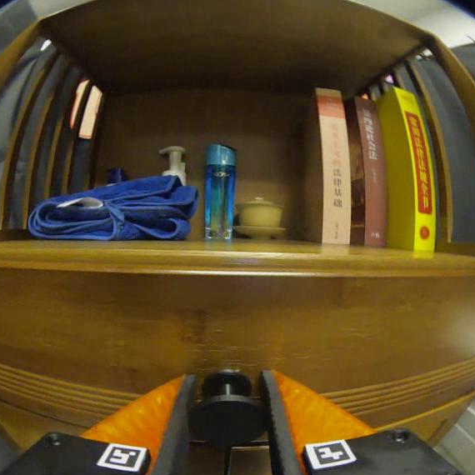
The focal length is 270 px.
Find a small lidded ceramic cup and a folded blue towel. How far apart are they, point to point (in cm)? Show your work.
Small lidded ceramic cup: pixel (260, 216), depth ≈ 43.5 cm
Folded blue towel: pixel (117, 209), depth ≈ 25.4 cm
Gap in the image plane ≈ 16.9 cm
Depth gap = 43.5 - 25.4 = 18.1 cm
Distance = sqrt(gap in the image plane^2 + depth gap^2) = sqrt(16.9^2 + 18.1^2) = 24.8 cm
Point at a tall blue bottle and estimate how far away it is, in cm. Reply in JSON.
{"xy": [219, 191], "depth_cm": 45.3}
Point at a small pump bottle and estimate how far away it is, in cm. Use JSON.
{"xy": [174, 163], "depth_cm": 46.8}
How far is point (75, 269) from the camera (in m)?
0.15
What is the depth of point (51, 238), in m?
0.27
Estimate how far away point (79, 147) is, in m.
0.42
